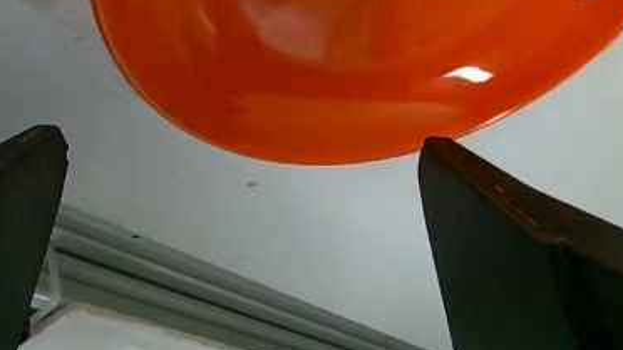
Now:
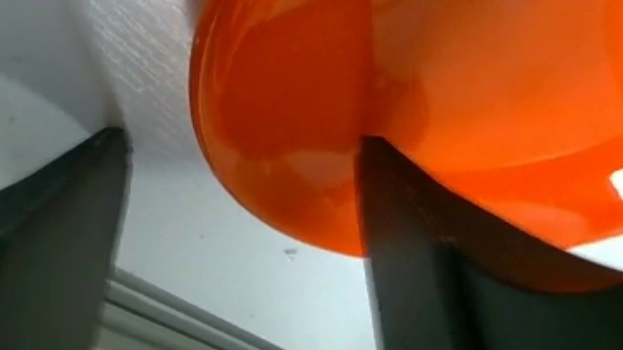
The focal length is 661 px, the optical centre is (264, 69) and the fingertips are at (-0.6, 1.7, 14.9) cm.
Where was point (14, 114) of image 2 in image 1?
out of view
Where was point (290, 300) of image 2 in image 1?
[272, 237]
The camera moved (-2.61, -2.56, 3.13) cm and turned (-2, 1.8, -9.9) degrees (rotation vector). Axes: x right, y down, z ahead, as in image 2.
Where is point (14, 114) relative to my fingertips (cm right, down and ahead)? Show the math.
In image 1: out of view, so can't triangulate
Depth by eye ≈ 13.8 cm
Right of the camera = (x − centre x) × depth / focal length = (14 − 264) × 13.8 / 661 = -5.2 cm
Down from the camera = (y − centre y) × depth / focal length = (114 − 69) × 13.8 / 661 = 0.9 cm
Offset = (right, down, depth) − fingertips = (-5.2, 0.9, 13.8) − (-0.6, 1.7, 14.9) = (-4.6, -0.8, -1.1) cm
Is that point where the fingertips would close? maybe
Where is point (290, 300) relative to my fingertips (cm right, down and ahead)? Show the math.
In image 1: (272, 237)
Lens distortion: small
With the camera's turn undone = (272, 237) rotated by (2, -1.8, 9.9) degrees = (225, 210)
Shift in y = 210 − 300 = -90 px
Pixels from centre = 210 − 69 = 141 px
Depth = (focal length × move down − pixels from centre × move ahead) / shift = (661 × (-2.56) − 141 × 3.13) / (-90) = (-1692.16 − 441.33) / (-90) = -2133.49 / (-90) = 23.7 cm
Right of the camera = (x − centre x) × depth / focal length = (290 − 264) × 23.7 / 661 = 0.9 cm
Down from the camera = (y − centre y) × depth / focal length = (300 − 69) × 23.7 / 661 = 8.3 cm
Offset = (right, down, depth) − fingertips = (0.9, 8.3, 23.7) − (-0.6, 1.7, 14.9) = (1.5, 6.6, 8.8) cm
Is that point where the fingertips would close? no
